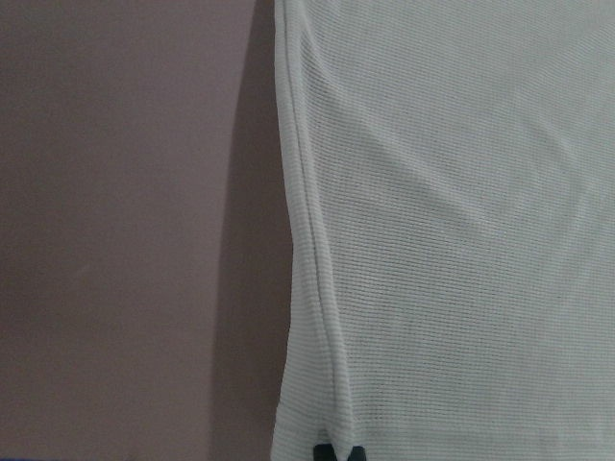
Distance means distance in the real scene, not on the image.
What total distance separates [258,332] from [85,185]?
9.5cm

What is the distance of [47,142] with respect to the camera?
18.2 cm

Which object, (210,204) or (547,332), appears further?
(547,332)

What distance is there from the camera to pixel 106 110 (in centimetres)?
19.0

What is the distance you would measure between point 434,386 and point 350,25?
0.613ft

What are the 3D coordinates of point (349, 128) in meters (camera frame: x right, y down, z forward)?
(0.021, -0.052, 0.222)

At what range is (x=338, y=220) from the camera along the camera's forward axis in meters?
0.215

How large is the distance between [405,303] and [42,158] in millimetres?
173

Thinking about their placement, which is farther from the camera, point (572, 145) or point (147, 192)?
point (572, 145)

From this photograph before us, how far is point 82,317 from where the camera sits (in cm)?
17.8

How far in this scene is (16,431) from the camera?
0.547ft

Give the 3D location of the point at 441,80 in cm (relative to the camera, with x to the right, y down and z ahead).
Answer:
(7.2, -8.3, 24.2)

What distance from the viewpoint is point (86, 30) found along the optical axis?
7.54 inches

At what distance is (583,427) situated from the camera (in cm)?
24.3

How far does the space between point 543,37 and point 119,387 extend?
0.966 feet

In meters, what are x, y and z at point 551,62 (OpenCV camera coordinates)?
(0.146, -0.102, 0.267)

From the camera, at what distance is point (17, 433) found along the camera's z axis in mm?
167

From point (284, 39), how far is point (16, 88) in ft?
0.389

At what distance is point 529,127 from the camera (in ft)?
0.840

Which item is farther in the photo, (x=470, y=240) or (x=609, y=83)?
(x=609, y=83)

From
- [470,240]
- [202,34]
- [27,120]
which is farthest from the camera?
[470,240]

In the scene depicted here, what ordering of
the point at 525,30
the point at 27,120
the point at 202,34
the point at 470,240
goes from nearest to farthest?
the point at 27,120 → the point at 202,34 → the point at 470,240 → the point at 525,30

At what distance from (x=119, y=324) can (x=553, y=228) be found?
0.230 m
